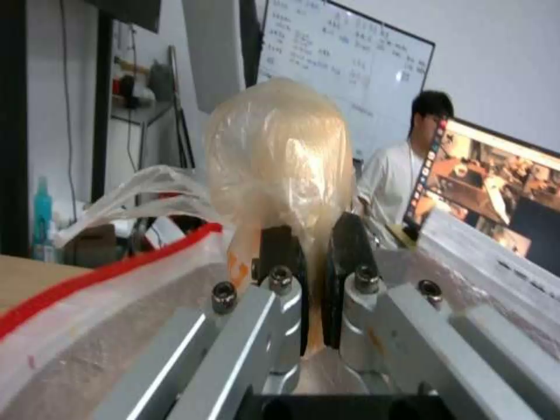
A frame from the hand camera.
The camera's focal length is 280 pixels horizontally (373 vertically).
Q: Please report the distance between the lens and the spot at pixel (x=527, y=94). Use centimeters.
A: 293.6 cm or so.
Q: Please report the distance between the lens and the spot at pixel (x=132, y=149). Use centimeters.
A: 159.4 cm or so.
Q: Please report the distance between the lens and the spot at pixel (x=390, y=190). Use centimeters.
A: 181.8 cm or so.
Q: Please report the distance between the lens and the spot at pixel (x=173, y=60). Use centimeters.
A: 246.7 cm or so.
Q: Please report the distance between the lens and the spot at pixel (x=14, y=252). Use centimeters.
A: 70.3 cm or so.
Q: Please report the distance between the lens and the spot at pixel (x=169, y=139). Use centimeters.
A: 257.2 cm or so.
